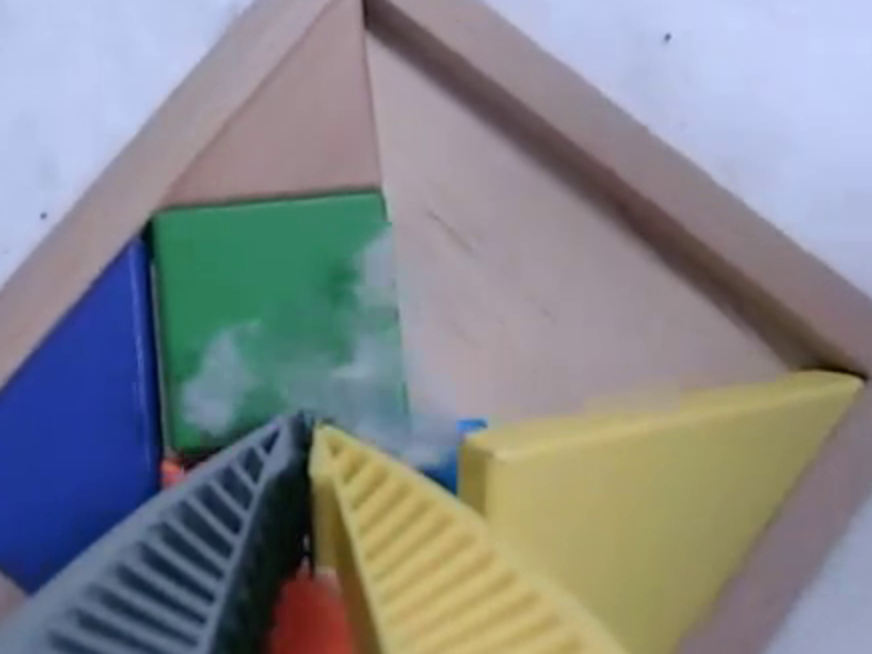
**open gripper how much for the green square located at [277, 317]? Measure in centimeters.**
3.4 cm

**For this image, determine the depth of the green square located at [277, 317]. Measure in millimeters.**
131 mm

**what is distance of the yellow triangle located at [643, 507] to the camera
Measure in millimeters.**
125 mm

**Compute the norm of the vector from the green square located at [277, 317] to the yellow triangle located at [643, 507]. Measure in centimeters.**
5.7 cm

